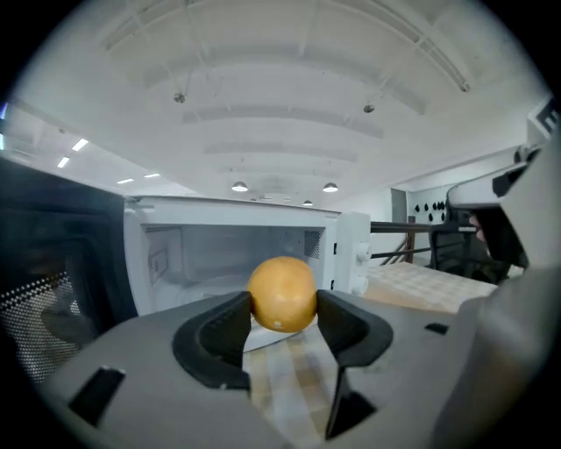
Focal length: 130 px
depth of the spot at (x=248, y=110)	255.2 centimeters
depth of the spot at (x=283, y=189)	690.1 centimeters
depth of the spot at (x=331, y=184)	419.6 centimeters
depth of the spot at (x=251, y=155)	433.7 centimeters
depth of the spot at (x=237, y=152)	412.6 centimeters
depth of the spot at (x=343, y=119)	269.4 centimeters
